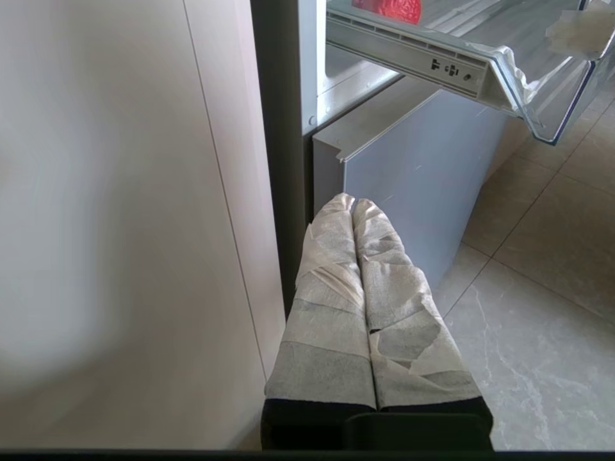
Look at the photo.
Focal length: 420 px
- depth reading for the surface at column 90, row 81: 270 millimetres
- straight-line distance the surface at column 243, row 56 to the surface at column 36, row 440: 389 millimetres
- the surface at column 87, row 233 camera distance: 320 millimetres
